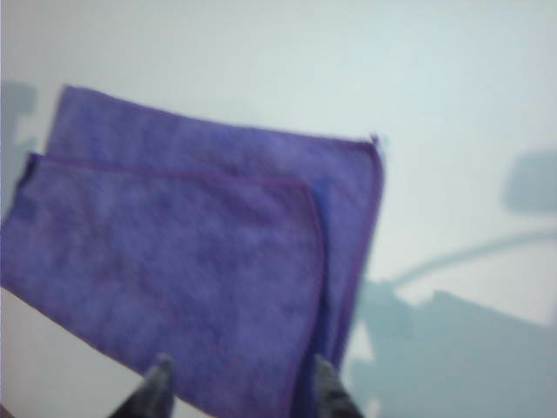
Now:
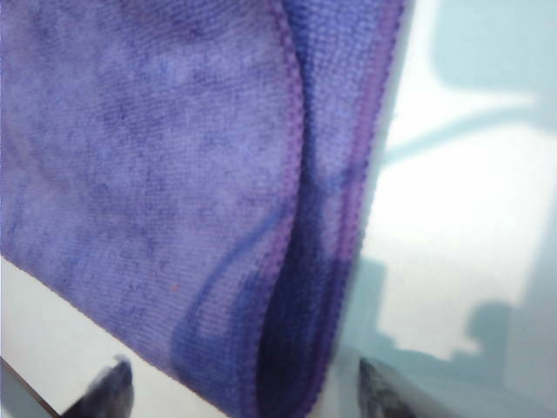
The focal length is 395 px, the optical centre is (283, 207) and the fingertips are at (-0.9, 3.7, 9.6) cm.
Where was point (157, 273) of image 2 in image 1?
[221, 352]
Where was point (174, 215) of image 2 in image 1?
[237, 317]
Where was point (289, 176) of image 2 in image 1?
[315, 298]
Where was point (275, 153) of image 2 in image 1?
[307, 286]
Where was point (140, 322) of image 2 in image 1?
[207, 385]
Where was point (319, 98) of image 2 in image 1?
[332, 261]
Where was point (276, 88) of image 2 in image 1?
[310, 254]
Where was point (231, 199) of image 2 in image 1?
[277, 309]
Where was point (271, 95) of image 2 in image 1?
[307, 256]
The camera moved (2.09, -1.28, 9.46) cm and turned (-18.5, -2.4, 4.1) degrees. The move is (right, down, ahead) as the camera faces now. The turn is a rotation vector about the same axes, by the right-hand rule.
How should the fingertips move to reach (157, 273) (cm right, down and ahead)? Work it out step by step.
Match in image 1: (221, 352)
Lens distortion: small
With the camera's turn undone = (221, 352) rotated by (18.5, 2.4, -4.1) degrees = (247, 221)
Parallax in x = 247 - 157 = 90 px
Pixels from centre = 247 - 283 = -36 px
Depth = (focal length * move right - pixels from centre * move ahead) / parallax = (395 * 2.09 - (-36) * 9.46) / 90 = (825.55 - (-340.56)) / 90 = 1166.11 / 90 = 13.0 cm
Right of the camera = (x - centre x) * depth / focal length = (157 - 283) * 13.0 / 395 = -4.1 cm
Down from the camera = (y - centre y) * depth / focal length = (273 - 207) * 13.0 / 395 = 2.2 cm
Offset = (right, down, depth) - fingertips = (-4.1, 2.2, 13.0) - (-0.9, 3.7, 9.6) = (-3.2, -1.5, 3.4) cm
Would the fingertips close on that exact spot? no
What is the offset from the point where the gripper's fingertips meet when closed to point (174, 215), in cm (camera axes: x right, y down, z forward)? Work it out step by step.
Match in image 1: (237, 317)
Lens distortion: small
With the camera's turn undone = (237, 317) rotated by (18.5, 2.4, -4.1) degrees = (258, 189)
Parallax in x = 258 - 174 = 84 px
Pixels from centre = 258 - 283 = -25 px
Depth = (focal length * move right - pixels from centre * move ahead) / parallax = (395 * 2.09 - (-25) * 9.46) / 84 = (825.55 - (-236.5)) / 84 = 1062.05 / 84 = 12.6 cm
Right of the camera = (x - centre x) * depth / focal length = (174 - 283) * 12.6 / 395 = -3.5 cm
Down from the camera = (y - centre y) * depth / focal length = (215 - 207) * 12.6 / 395 = 0.3 cm
Offset = (right, down, depth) - fingertips = (-3.5, 0.3, 12.6) - (-0.9, 3.7, 9.6) = (-2.6, -3.4, 3.0) cm
Would the fingertips close on that exact spot? no
